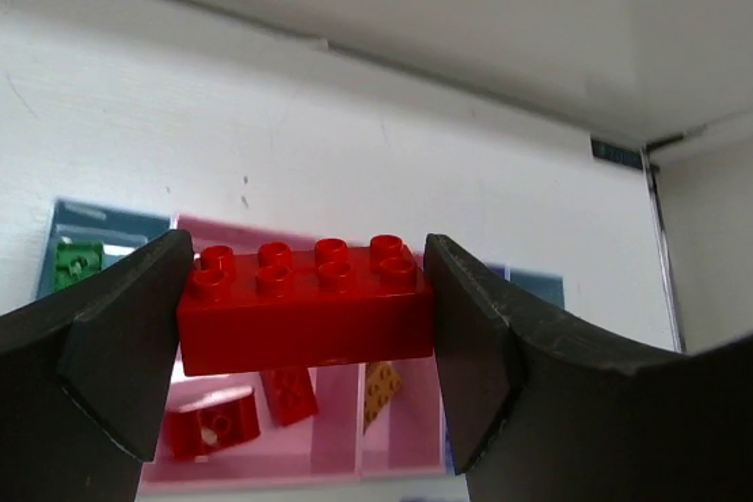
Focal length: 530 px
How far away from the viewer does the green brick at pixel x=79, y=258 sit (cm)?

Roughly 36.4 centimetres.

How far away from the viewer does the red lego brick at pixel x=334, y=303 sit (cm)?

Roughly 12.8 centimetres.

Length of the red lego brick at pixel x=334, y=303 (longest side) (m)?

Roughly 0.061 metres.

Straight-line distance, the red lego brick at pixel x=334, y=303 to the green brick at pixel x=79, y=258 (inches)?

Roughly 11.5 inches.

